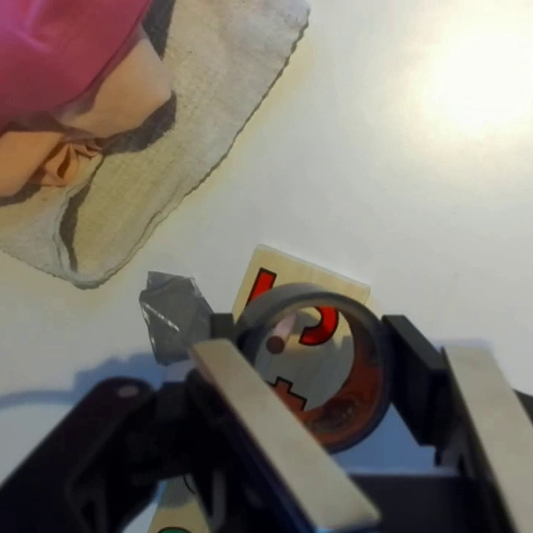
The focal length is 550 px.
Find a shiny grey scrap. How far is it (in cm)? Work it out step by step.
Pixel: (174, 317)
Opposite edges: (145, 322), (209, 304)
Size in the image = √((209 - 145)² + (322 - 304)²) = 66 px
True size ≈ 3.4 cm
Depth = focal length × true size / size in the image = 550 × 3.4 / 66 = 28.3 cm
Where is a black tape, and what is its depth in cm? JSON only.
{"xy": [370, 373], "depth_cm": 16.6}
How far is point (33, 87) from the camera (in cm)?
21.8
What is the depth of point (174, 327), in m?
0.270
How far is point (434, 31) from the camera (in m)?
0.231
